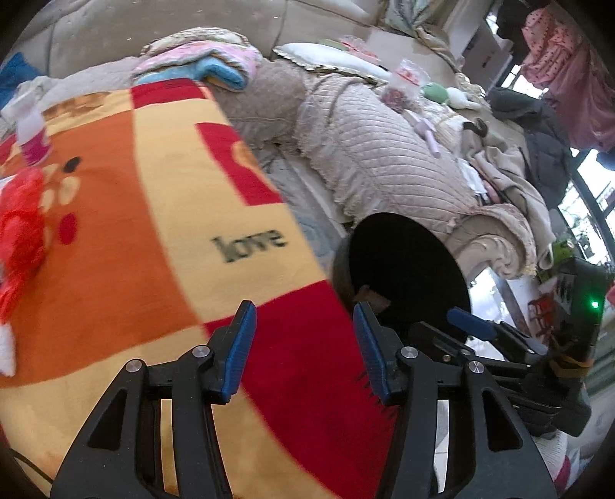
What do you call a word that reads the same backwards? A palindrome
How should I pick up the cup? Grip it gently around its sides and keep it upright, in case it crushes or spills.
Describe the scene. A robot gripper with blue-tipped fingers is over a surface with a colorful orange, yellow and red checked cover, and a second gripper is at the right near a round black container. Behind them is a pale quilted sofa piled with folded fabrics and other soft items. Clothes hang near bright windows at the upper right.
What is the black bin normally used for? It is normally used for holding trash or other discarded items.
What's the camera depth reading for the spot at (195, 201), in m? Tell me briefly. Estimated at 0.19 m.
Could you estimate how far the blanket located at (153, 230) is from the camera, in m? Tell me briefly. 0.16 m from the camera.
